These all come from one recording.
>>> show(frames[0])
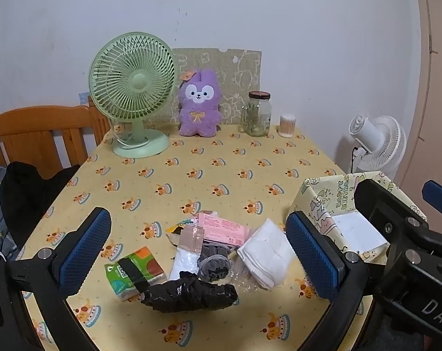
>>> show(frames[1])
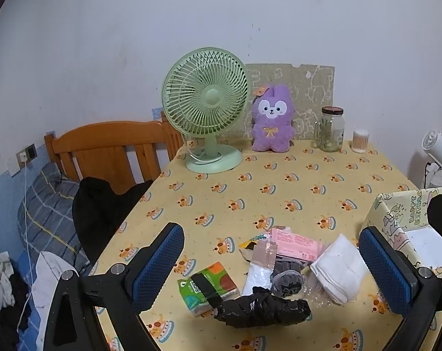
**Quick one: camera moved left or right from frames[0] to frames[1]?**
Left

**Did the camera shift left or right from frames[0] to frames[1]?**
Left

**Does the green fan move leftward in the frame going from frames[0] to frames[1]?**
No

